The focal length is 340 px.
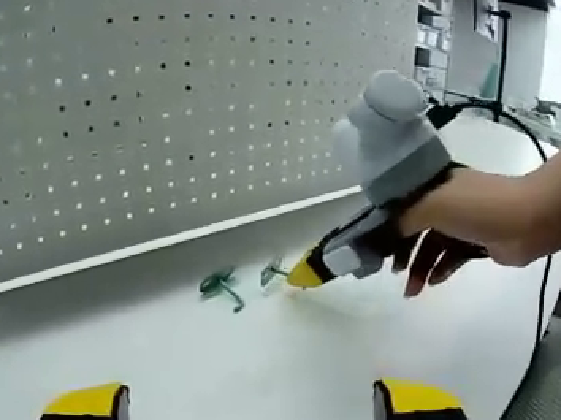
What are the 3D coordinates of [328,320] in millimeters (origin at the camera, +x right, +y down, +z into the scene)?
(46, 101, 295)

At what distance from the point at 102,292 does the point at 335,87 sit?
1.260 feet

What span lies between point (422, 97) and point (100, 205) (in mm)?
311

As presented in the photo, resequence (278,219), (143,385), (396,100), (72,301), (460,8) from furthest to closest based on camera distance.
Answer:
(460,8) → (278,219) → (72,301) → (143,385) → (396,100)

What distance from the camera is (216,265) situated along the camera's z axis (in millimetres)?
356

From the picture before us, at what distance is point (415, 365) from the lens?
0.249 metres

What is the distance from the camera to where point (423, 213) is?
205mm

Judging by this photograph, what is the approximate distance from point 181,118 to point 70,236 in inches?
6.88

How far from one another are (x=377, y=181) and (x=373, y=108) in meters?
0.047

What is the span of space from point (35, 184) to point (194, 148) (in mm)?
175

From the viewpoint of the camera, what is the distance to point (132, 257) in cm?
35.6

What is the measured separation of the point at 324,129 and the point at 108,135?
0.283 meters

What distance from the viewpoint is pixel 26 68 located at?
216mm

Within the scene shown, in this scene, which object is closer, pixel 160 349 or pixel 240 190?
pixel 160 349

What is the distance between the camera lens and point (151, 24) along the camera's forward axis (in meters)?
0.269

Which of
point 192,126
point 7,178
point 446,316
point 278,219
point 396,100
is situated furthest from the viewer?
point 278,219

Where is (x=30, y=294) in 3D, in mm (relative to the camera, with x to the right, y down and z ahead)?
(-267, 88, 280)

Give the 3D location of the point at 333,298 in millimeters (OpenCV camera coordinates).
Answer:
(53, 87, 321)

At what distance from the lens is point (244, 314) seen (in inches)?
11.62

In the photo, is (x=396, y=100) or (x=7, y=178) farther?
(x=7, y=178)

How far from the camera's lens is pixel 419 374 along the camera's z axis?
0.785ft

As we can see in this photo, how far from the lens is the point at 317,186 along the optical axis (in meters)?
0.495

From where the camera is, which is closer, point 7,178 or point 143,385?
point 143,385
